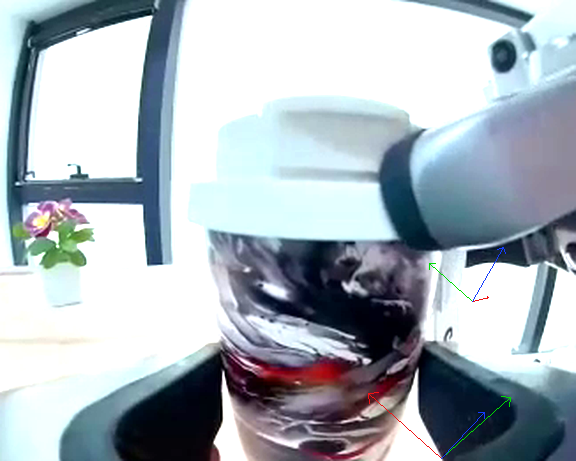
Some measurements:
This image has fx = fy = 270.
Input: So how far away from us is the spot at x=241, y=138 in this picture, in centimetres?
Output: Its depth is about 7.2 centimeters.
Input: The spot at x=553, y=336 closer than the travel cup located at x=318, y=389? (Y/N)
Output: N
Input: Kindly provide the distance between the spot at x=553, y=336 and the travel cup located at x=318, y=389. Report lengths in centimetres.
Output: 167.7 centimeters or so.
